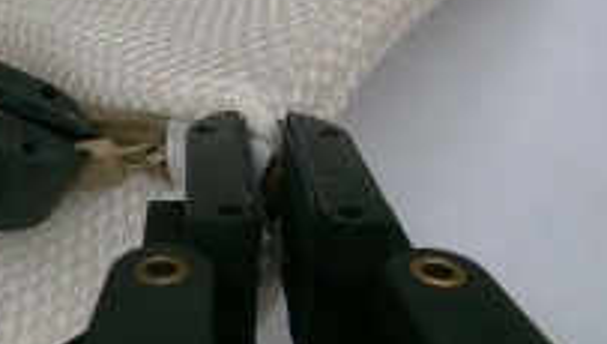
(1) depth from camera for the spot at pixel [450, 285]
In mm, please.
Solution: about 69 mm
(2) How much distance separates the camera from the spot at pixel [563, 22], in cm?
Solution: about 22.3 cm
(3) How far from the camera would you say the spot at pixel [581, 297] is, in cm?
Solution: about 17.1 cm
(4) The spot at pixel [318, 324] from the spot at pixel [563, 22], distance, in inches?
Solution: about 7.0 in
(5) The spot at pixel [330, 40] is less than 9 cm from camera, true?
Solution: nope
